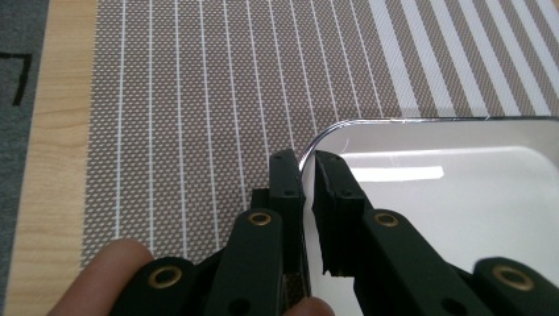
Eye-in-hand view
> Camera distance of the point at (274,104), in metres?
0.141 m
> Of the two, the point at (207,25) and the point at (160,137), which one is farther back?
the point at (207,25)
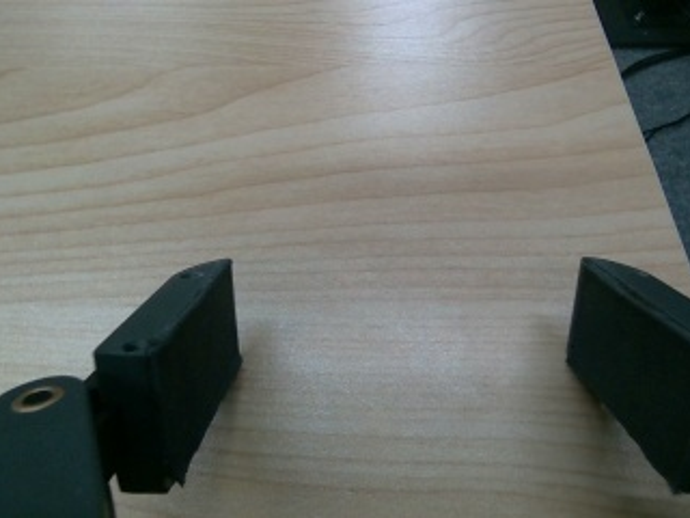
> Camera distance of the point at (520,63), in metres?
0.149 m
> Of the two, the point at (585,50) and the point at (611,145), which one is farther back?
the point at (585,50)
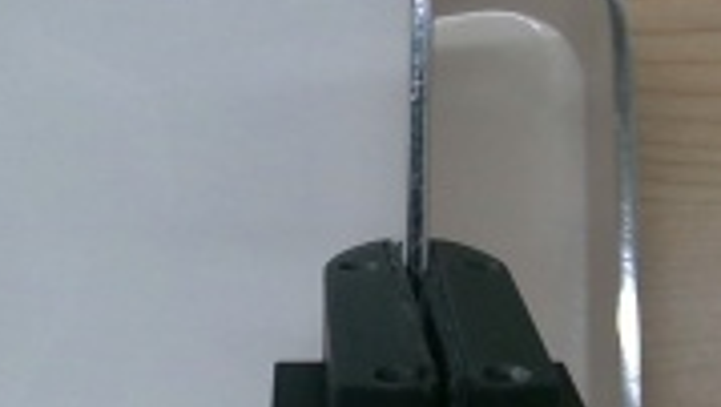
> Camera distance of the point at (590,223), in metres?
0.164 m
> Of the two, the point at (336,247) and the point at (10,6), which one is farther back?
the point at (10,6)
